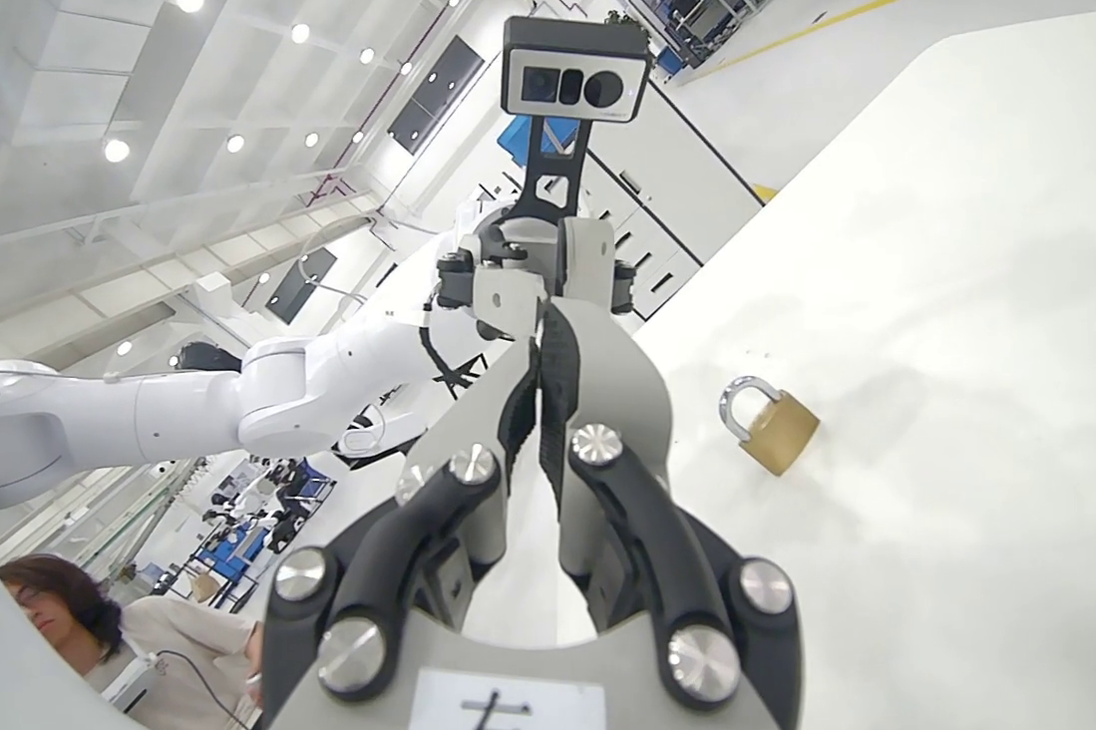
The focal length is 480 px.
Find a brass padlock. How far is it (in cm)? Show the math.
Position in the image: (774, 428)
Edges: (741, 447), (786, 392)
Apparent size = √((786 − 741)² + (447 − 392)²) = 71 px
Real size ≈ 4.3 cm
Distance from the camera = focal length × real size / apparent size = 480 × 4.3 / 71 = 29.1 cm
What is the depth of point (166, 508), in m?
4.35
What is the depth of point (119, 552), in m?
4.12
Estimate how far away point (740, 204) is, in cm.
212.7
